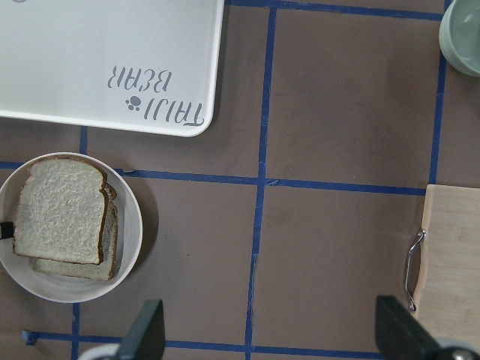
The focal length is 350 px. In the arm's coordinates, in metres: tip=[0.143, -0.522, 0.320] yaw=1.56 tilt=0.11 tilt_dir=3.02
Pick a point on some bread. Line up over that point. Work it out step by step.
Bread: at (64, 195)
Where the gripper would land: (248, 222)
Error right in the picture: about -0.228 m
Error up in the picture: about 0.044 m
Picture right, in the arm's axes = (cos(yaw), sin(yaw)) = (cos(1.56), sin(1.56)) = (0.011, 1.000)
Picture up, in the arm's axes = (-sin(yaw), cos(yaw)) = (-1.000, 0.011)
Move = error right * picture right + error up * picture up = -0.228 * (0.011, 1.000) + 0.044 * (-1.000, 0.011) = (-0.047, -0.228) m
Target = tip + move = (0.143, -0.522) + (-0.047, -0.228) = (0.096, -0.750) m
Distance to move = sqrt((-0.047)^2 + (-0.228)^2) = 0.233 m
Already lined up (within 0.02 m)? 0.233 >= 0.02, so no
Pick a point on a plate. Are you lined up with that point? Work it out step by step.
Plate: at (55, 288)
Where the gripper would land: (248, 222)
Error right in the picture: about -0.261 m
Error up in the picture: about -0.083 m
Picture right, in the arm's axes = (cos(yaw), sin(yaw)) = (cos(1.56), sin(1.56)) = (0.011, 1.000)
Picture up, in the arm's axes = (-sin(yaw), cos(yaw)) = (-1.000, 0.011)
Move = error right * picture right + error up * picture up = -0.261 * (0.011, 1.000) + (-0.083) * (-1.000, 0.011) = (0.080, -0.262) m
Target = tip + move = (0.143, -0.522) + (0.080, -0.262) = (0.223, -0.784) m
Distance to move = sqrt(0.080^2 + (-0.262)^2) = 0.274 m
Lined up (within 0.02 m)? 0.274 >= 0.02, so no
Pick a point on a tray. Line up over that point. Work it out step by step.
Tray: at (112, 64)
Where the gripper would land: (248, 222)
Error right in the picture: about -0.176 m
Error up in the picture: about 0.215 m
Picture right, in the arm's axes = (cos(yaw), sin(yaw)) = (cos(1.56), sin(1.56)) = (0.011, 1.000)
Picture up, in the arm's axes = (-sin(yaw), cos(yaw)) = (-1.000, 0.011)
Move = error right * picture right + error up * picture up = -0.176 * (0.011, 1.000) + 0.215 * (-1.000, 0.011) = (-0.217, -0.174) m
Target = tip + move = (0.143, -0.522) + (-0.217, -0.174) = (-0.074, -0.696) m
Distance to move = sqrt((-0.217)^2 + (-0.174)^2) = 0.278 m
Already lined up (within 0.02 m)? 0.278 >= 0.02, so no
